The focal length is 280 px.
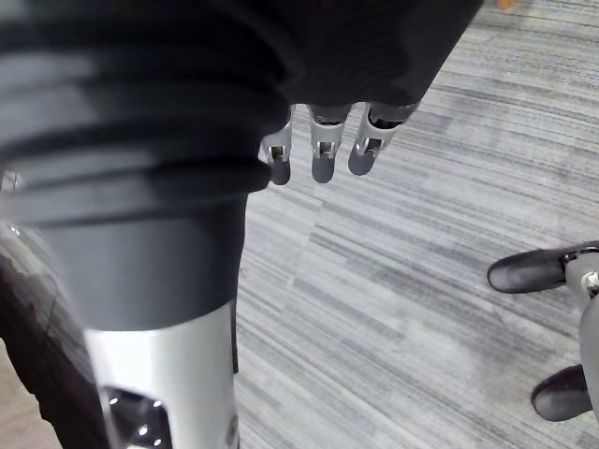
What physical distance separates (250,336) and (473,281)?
0.519 meters

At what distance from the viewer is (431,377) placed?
0.544m

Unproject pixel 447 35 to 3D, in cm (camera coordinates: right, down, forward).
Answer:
(4.0, -5.1, 7.2)

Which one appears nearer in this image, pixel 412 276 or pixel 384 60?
pixel 384 60

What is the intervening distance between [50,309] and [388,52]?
5.119 ft

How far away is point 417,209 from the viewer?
0.558m

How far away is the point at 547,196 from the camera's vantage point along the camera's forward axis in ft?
1.558

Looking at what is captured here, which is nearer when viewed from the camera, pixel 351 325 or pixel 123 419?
pixel 123 419

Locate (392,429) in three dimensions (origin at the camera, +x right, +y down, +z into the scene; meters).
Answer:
(0.201, 0.391, 0.570)

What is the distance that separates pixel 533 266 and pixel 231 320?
58.9 cm

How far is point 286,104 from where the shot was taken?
69 millimetres

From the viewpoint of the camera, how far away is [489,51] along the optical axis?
1.677 ft

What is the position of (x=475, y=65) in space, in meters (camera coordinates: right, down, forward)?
(0.337, -0.311, 0.520)

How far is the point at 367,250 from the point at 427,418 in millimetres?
341

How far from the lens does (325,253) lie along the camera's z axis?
636 mm

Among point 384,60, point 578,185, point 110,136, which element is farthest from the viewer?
point 578,185

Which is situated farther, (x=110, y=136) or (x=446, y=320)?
(x=446, y=320)

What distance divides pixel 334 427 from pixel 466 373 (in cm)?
29.8

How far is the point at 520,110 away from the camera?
493 millimetres

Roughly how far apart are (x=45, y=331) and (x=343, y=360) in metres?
1.303

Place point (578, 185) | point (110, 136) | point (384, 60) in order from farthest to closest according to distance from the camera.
point (578, 185) → point (384, 60) → point (110, 136)

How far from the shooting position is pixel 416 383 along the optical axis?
0.555 metres

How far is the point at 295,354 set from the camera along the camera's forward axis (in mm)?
667
